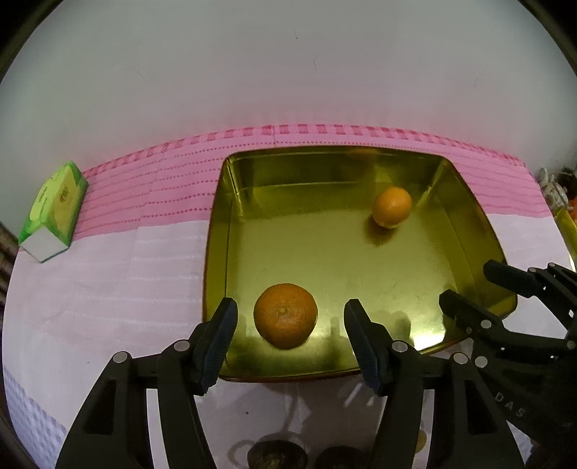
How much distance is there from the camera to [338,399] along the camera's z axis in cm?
12.8

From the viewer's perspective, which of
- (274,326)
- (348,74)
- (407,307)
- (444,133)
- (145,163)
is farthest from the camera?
(444,133)

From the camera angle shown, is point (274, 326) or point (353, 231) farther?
point (353, 231)

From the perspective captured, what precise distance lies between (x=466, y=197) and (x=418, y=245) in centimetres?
7.7

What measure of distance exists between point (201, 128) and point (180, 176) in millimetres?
91

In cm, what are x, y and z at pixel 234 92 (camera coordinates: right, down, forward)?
(-7.3, -20.0, 24.0)

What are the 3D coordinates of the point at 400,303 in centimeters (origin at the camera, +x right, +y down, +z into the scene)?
(9.1, 5.0, 16.4)

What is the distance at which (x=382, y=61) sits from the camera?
0.20 metres

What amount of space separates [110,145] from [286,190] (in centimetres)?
32.1

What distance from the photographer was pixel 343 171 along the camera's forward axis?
21.6 centimetres

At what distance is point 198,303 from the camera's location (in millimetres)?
165

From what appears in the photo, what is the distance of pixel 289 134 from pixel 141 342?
294 mm

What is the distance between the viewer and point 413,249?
190mm

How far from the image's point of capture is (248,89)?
240 millimetres

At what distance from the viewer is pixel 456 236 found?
197mm

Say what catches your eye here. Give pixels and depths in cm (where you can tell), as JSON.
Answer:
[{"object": "tangerine", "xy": [286, 315], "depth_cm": 13.0}, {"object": "square gold metal tray", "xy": [469, 231], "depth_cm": 17.6}, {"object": "green tissue box", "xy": [54, 213]}]

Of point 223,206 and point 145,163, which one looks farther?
point 145,163

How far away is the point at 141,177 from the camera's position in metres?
0.25
